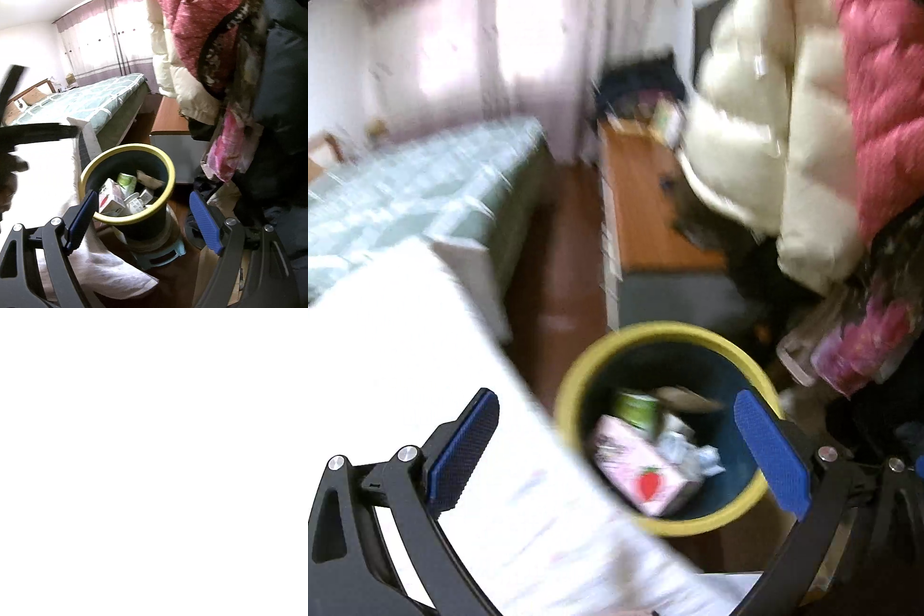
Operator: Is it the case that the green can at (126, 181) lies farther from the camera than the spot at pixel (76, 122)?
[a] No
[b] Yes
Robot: a
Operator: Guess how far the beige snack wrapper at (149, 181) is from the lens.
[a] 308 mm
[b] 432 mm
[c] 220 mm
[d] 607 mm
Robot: b
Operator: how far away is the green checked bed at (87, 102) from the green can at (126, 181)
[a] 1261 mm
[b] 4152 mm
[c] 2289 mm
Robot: a
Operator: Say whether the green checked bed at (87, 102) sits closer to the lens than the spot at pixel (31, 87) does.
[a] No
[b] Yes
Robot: b
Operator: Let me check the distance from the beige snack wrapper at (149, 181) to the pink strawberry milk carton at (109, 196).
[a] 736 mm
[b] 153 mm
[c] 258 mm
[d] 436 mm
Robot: b
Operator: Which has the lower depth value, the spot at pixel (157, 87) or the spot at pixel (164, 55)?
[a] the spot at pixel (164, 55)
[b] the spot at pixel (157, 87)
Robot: a
